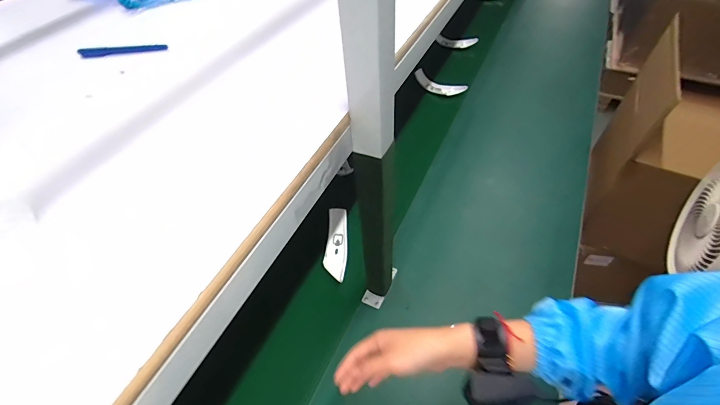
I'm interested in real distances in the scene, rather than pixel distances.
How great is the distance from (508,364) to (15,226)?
514 mm

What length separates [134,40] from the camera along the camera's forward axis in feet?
1.89

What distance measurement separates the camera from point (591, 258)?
1.29m

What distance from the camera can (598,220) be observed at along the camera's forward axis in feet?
4.03

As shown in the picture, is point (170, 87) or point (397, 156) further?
point (397, 156)

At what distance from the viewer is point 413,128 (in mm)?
1256

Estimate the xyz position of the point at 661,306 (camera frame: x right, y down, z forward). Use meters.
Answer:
(0.271, 0.093, 0.316)

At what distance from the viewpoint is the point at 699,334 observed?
0.23 m

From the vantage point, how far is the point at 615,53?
203.7cm

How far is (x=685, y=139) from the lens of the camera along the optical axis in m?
1.11

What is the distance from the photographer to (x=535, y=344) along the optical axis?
0.39m

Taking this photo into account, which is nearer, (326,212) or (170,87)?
(170,87)

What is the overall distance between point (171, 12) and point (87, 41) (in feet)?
0.49

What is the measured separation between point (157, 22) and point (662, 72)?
44.77 inches

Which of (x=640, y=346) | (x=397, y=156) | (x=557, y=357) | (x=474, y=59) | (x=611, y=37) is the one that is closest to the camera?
(x=640, y=346)

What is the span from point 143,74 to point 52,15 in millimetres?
359

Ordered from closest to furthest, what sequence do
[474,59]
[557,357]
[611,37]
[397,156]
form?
1. [557,357]
2. [397,156]
3. [474,59]
4. [611,37]

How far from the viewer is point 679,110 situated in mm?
1047

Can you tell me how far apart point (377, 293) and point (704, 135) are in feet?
3.71

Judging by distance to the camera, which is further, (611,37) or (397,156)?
(611,37)

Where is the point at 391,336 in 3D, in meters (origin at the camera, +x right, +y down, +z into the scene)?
(0.038, 0.161, 0.423)

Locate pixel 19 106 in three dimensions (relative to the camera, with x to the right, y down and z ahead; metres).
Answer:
(-0.466, -0.131, 0.483)

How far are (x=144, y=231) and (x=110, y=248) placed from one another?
0.120 feet
